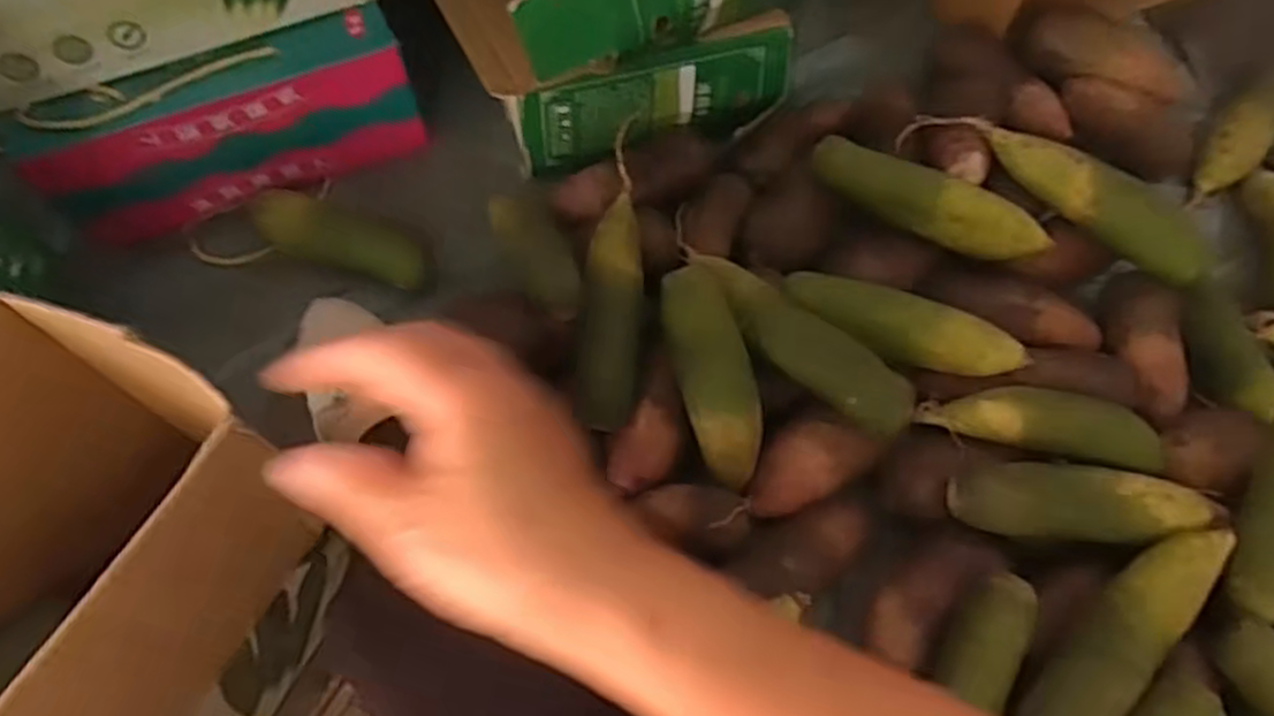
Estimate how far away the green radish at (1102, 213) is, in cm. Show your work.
Endpoints: (992, 128), (1210, 273)
Actual size ≈ 22.5 cm
Apparent size = sqrt((1210 - 992)^2 + (273 - 128)^2) = 262 px
Focal length ≈ 850 px
Depth = focal length * actual size / apparent size = 850 * 22.5 / 262 = 73.0 cm
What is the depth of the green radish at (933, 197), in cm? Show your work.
Endpoints: (812, 151), (1054, 244)
Actual size ≈ 23.6 cm
Apparent size = sqrt((1054 - 812)^2 + (244 - 151)^2) = 259 px
Depth = focal length * actual size / apparent size = 850 * 23.6 / 259 = 77.5 cm
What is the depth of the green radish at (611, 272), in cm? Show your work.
Endpoints: (629, 117), (600, 432)
Actual size ≈ 26.4 cm
Apparent size = sqrt((629 - 600)^2 + (432 - 117)^2) = 316 px
Depth = focal length * actual size / apparent size = 850 * 26.4 / 316 = 71.0 cm
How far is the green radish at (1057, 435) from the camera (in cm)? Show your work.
Endpoints: (918, 406), (1165, 456)
Actual size ≈ 20.4 cm
Apparent size = sqrt((1165 - 918)^2 + (456 - 406)^2) = 252 px
Depth = focal length * actual size / apparent size = 850 * 20.4 / 252 = 68.8 cm
